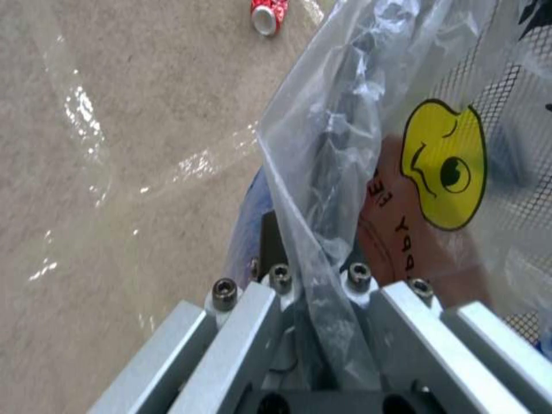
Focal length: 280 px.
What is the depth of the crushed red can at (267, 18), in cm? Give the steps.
Actual size ≈ 7.3 cm
Opposite edges: (251, 18), (283, 18)
Size in the image = 283 - 251 = 32 px
Distance = focal length * actual size / size in the image = 280 * 7.3 / 32 = 63.9 cm
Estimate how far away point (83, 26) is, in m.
0.50
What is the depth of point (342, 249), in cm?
10.8
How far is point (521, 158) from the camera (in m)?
0.16
